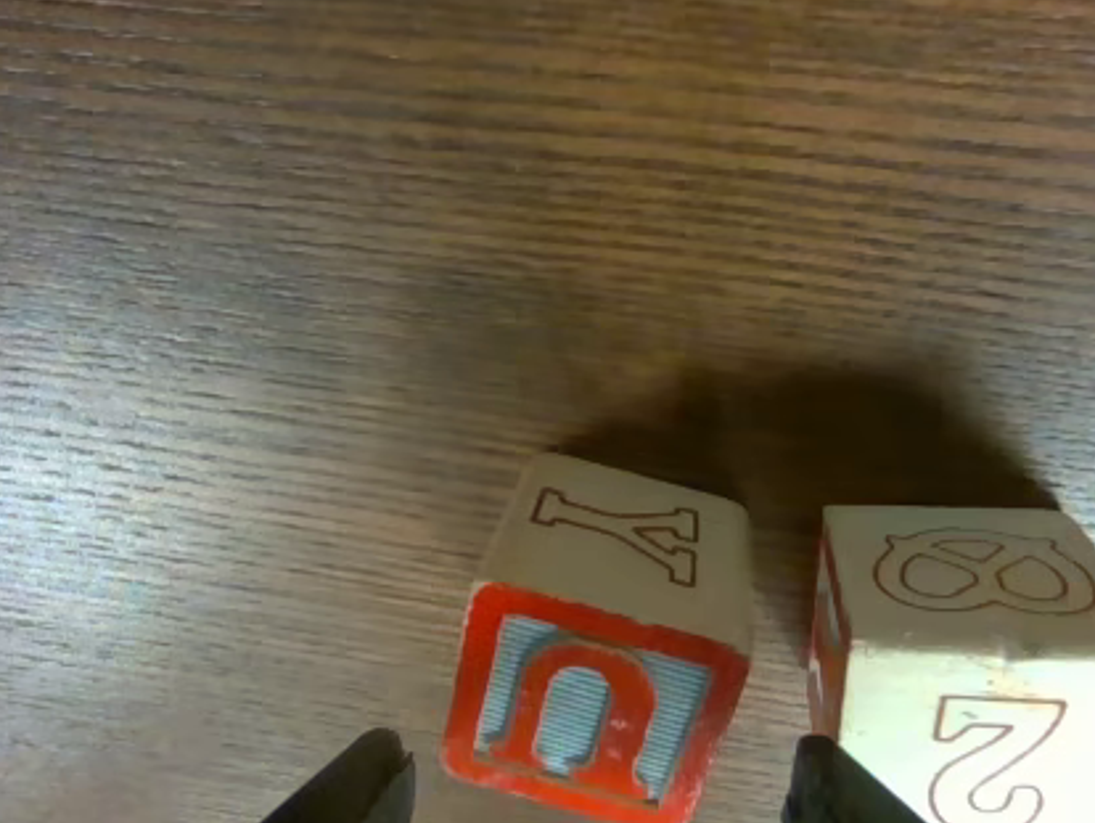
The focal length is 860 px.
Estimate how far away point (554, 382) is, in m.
0.110
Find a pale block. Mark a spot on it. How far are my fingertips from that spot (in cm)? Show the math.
Where the fingertips would meet: at (590, 778), depth: about 9.5 cm
Pale block: at (609, 615), depth: about 8.9 cm
Ahead = object depth - fingertip depth = 8.9 - 9.5 = -0.6 cm
Right of the fingertips: about 0.2 cm
Down from the fingertips: about -1.9 cm
Distance = sqrt(ahead^2 + right^2 + down^2) = sqrt((-0.6)^2 + 0.2^2 + (-1.9)^2) = 2.0 cm
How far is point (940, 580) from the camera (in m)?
0.095
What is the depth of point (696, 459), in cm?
11.2
